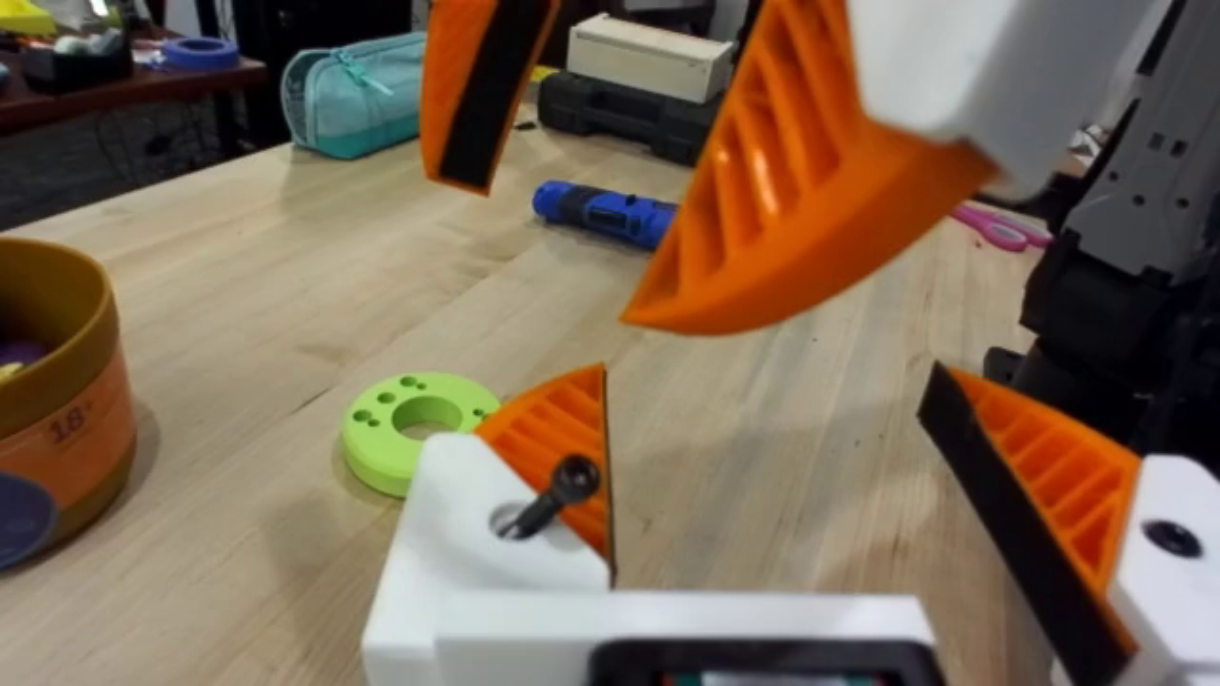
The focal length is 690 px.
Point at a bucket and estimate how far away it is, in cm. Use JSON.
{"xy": [56, 412], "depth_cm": 25.8}
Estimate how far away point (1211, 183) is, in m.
0.30
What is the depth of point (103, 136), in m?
2.46
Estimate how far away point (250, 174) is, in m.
0.61
